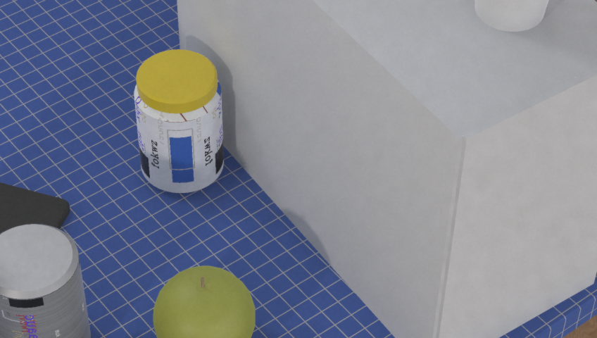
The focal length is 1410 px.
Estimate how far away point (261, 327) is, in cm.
114.9
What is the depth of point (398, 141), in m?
1.002
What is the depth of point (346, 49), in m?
1.014
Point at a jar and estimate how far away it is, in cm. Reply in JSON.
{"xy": [179, 121], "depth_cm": 118.1}
